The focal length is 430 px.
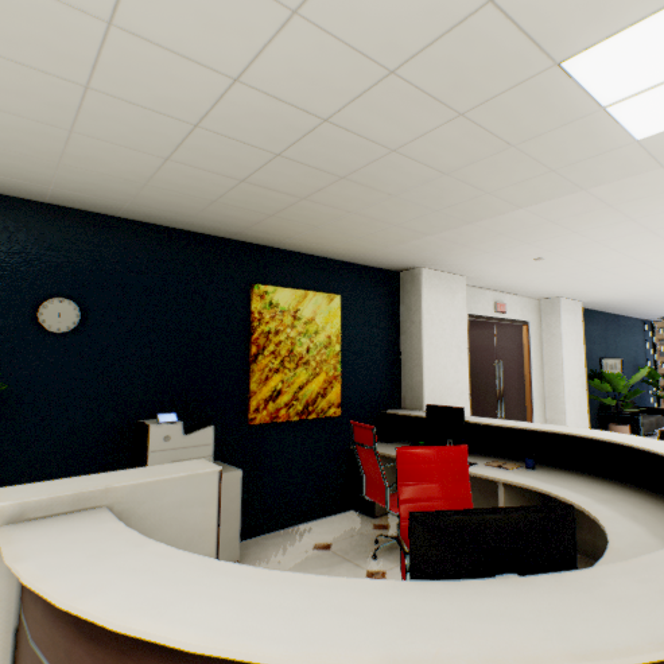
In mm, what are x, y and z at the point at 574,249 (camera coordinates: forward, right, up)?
(4659, 2766, 939)

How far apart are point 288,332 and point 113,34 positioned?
3.31 m

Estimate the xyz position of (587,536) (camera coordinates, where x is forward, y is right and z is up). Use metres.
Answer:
(3.71, 2.28, -1.81)

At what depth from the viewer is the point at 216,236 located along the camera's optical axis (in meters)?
4.41

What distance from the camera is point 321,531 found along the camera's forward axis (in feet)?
15.0

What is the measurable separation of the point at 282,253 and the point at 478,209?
225cm

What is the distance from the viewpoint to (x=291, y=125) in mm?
2326

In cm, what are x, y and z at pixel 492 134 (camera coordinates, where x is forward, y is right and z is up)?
(232, 91, 112)

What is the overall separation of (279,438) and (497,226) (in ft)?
10.2

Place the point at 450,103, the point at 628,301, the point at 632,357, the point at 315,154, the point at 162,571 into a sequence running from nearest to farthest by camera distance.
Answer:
the point at 162,571
the point at 450,103
the point at 315,154
the point at 628,301
the point at 632,357

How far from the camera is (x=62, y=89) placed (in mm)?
2095

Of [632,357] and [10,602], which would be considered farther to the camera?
[632,357]

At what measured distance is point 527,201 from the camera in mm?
3285

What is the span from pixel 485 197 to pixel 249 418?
9.99 feet

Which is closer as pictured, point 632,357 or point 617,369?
point 617,369

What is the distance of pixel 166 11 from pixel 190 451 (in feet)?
9.96

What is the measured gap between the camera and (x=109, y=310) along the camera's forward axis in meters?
3.83

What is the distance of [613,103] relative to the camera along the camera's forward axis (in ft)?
6.55

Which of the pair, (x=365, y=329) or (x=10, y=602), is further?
(x=365, y=329)

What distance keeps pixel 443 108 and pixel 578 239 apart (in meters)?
2.94

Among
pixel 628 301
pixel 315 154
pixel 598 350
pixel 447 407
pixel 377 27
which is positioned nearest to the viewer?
pixel 377 27

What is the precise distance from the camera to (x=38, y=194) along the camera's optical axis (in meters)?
3.42

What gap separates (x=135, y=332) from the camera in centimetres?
393
